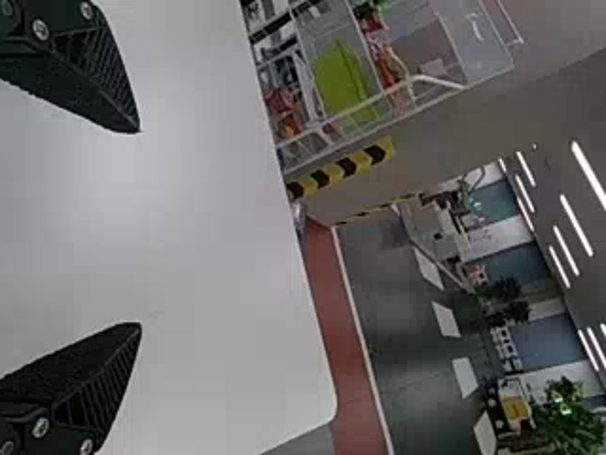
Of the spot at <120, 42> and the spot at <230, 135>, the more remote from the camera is the spot at <230, 135>.
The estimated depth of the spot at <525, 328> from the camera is 416.6 inches.
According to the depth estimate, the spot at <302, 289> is 24.4 inches from the camera.
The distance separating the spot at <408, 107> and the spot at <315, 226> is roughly 56.8 inches.
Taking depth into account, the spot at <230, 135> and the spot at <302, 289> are 9.8 inches apart.
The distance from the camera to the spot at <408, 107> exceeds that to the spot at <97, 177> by 64.0 inches.
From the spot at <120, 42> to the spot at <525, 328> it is 475.5 inches.
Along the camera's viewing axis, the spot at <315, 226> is 127.3 inches out.
